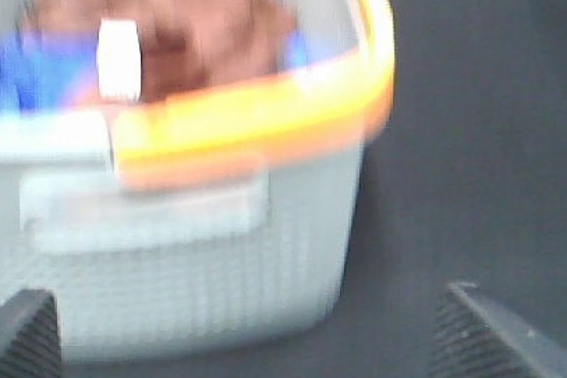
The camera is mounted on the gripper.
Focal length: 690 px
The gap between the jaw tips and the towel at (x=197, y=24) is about 0.437m.
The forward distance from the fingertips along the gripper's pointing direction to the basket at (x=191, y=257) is 0.224m.
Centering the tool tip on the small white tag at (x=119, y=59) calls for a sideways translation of 0.080m to the left.
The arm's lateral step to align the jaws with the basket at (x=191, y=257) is 0.025m to the left.
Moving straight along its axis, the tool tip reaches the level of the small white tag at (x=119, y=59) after 0.361m.
